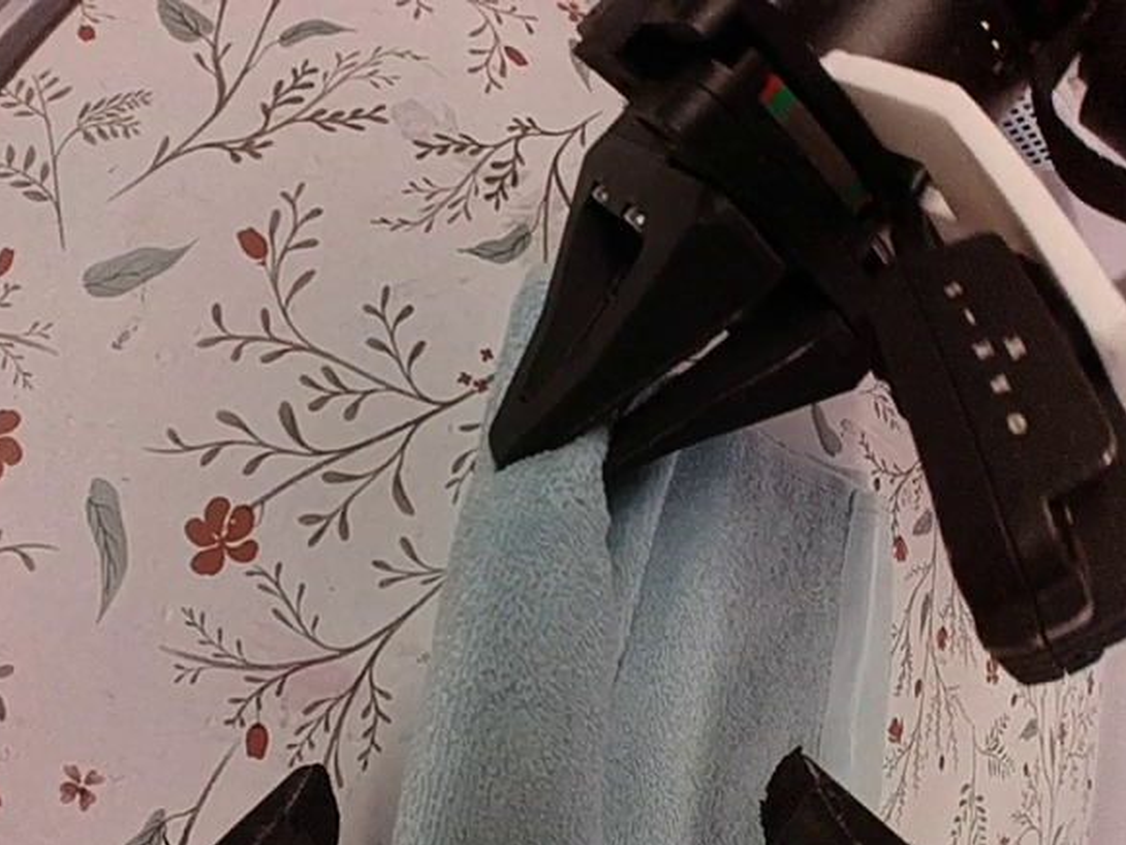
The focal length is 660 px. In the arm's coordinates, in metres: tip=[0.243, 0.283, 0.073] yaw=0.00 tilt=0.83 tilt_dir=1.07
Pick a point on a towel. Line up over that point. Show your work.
Towel: at (638, 634)
Where the gripper would land: (499, 776)
Gap right in the picture ~ 0.057 m
Gap up in the picture ~ 0.026 m
Picture right, in the arm's axes = (cos(yaw), sin(yaw)) = (cos(0.00), sin(0.00)) = (1.000, 0.000)
Picture up, in the arm's axes = (-sin(yaw), cos(yaw)) = (0.000, 1.000)
Move = gap right * picture right + gap up * picture up = 0.057 * (1.000, 0.000) + 0.026 * (0.000, 1.000) = (0.057, 0.026) m
Target = tip + move = (0.243, 0.283) + (0.057, 0.026) = (0.300, 0.309) m
Distance to move = sqrt(0.057**2 + 0.026**2) = 0.063 m
Lined up before moving (within 0.02 m)? 0.063 >= 0.02, so no
